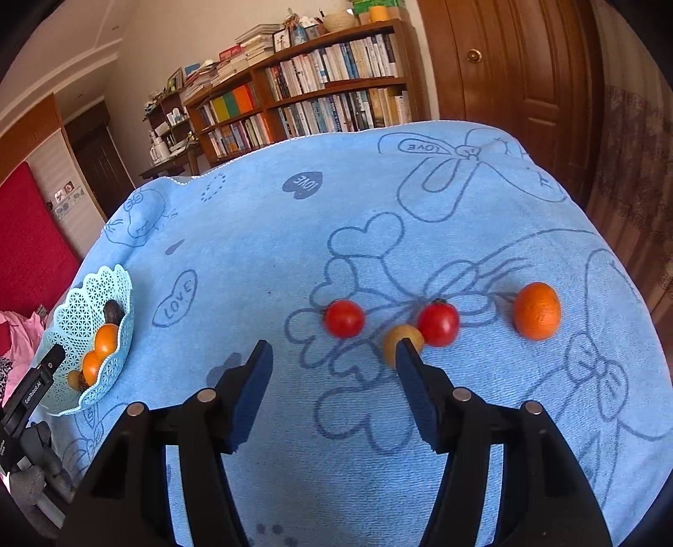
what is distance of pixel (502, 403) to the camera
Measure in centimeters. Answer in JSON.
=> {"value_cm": 11.7}
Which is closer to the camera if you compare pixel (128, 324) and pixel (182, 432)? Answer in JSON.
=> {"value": "pixel (182, 432)"}
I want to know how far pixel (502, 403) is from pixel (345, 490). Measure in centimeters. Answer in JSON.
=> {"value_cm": 10.4}
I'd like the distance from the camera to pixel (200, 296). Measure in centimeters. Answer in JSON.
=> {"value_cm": 24.7}
